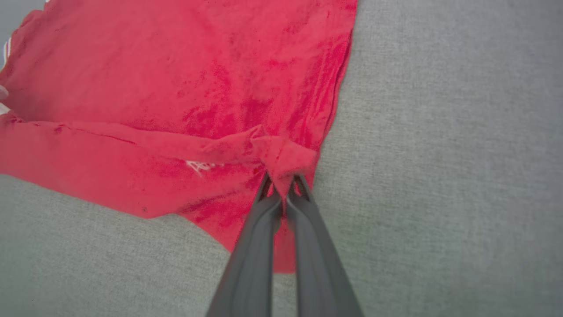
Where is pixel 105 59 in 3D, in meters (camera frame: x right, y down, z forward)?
(-0.178, -0.098, 0.213)

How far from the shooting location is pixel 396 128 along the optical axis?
146mm

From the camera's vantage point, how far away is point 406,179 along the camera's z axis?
135 mm

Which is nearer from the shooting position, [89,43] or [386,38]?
[386,38]

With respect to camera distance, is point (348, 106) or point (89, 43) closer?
point (348, 106)

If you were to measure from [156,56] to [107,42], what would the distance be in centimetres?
7.4

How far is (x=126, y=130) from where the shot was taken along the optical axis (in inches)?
6.95

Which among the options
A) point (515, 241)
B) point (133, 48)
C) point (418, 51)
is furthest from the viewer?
point (133, 48)

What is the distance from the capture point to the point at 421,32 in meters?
0.17

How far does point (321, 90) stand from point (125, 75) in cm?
18.5

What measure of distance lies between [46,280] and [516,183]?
0.35 metres

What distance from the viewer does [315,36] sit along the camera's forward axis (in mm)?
175

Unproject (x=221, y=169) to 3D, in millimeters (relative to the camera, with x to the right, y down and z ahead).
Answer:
(-42, 10, 155)

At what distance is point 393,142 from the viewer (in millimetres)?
143

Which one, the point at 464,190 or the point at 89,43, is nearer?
the point at 464,190

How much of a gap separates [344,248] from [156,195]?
13.6cm

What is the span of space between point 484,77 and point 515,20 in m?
0.07

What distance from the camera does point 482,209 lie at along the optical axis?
0.12 m

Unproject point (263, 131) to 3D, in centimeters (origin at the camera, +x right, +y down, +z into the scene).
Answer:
(-1.2, -1.7, 15.3)

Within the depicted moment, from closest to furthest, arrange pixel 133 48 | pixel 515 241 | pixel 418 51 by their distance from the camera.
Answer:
pixel 515 241
pixel 418 51
pixel 133 48

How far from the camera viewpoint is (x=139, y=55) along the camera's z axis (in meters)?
0.21

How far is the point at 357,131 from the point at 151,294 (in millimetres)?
182

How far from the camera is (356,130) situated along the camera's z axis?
0.490ft
